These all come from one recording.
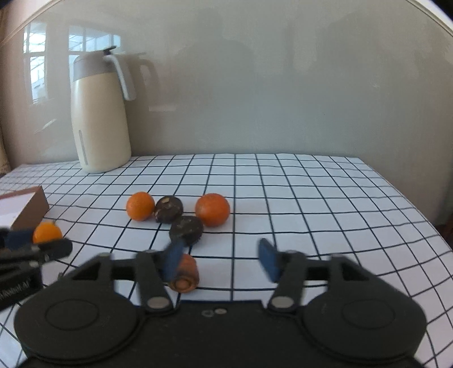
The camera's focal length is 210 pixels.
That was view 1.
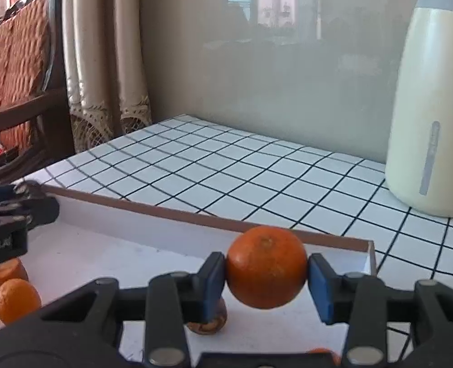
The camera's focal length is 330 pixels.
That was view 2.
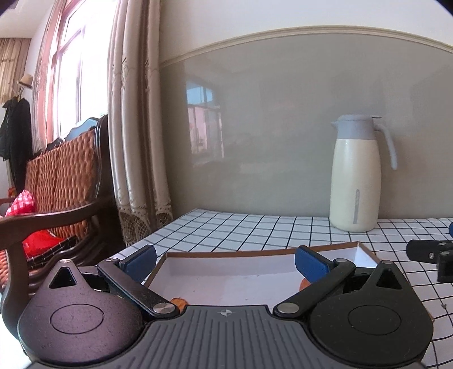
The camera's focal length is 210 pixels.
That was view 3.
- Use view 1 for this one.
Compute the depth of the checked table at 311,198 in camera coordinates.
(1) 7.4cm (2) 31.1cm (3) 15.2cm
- (2)
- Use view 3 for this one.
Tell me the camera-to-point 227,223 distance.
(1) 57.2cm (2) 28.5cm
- (1)
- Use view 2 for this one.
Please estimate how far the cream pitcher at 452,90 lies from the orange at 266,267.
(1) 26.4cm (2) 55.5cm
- (1)
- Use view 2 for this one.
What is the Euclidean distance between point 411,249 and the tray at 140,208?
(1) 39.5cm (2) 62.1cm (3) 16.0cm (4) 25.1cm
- (4)
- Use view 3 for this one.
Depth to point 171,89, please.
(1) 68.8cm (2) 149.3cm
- (1)
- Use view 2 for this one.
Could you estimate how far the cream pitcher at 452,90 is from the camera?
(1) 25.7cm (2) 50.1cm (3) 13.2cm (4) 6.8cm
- (1)
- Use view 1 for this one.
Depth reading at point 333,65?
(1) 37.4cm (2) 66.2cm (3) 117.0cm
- (1)
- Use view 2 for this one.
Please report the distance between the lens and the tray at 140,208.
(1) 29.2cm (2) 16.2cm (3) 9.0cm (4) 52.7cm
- (1)
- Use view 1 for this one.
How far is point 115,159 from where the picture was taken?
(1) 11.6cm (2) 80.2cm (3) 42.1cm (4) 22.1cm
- (3)
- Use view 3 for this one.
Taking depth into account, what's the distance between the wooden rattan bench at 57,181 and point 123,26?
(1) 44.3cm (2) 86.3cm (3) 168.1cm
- (2)
